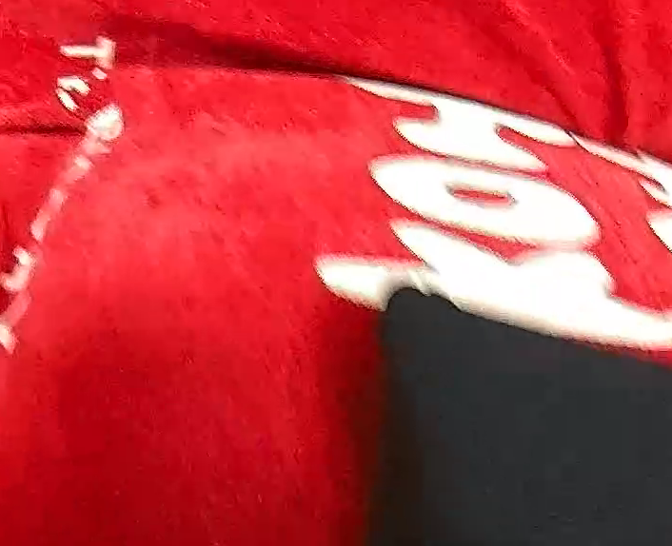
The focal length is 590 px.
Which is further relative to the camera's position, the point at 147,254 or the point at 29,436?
the point at 147,254

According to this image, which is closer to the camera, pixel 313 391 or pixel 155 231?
pixel 313 391

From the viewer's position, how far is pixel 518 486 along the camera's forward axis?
160mm

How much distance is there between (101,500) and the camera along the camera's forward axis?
0.189m

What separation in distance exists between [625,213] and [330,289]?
240 millimetres

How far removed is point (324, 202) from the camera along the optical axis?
12.42 inches

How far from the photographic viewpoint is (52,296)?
25.8 cm

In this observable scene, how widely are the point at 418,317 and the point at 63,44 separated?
0.313 m

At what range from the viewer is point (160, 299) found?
9.98 inches

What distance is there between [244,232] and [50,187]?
0.133 meters

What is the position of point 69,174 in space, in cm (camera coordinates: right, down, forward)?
(-15.8, -6.6, 33.0)

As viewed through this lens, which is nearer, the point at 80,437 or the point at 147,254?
the point at 80,437

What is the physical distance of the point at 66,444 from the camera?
0.203m

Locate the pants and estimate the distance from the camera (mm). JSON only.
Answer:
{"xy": [603, 525], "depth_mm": 154}

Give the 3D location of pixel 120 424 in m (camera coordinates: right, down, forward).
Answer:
(-0.083, 0.057, 0.210)

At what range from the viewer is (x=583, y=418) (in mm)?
173

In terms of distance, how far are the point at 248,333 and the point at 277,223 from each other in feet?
0.238

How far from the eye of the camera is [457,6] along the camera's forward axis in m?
0.348
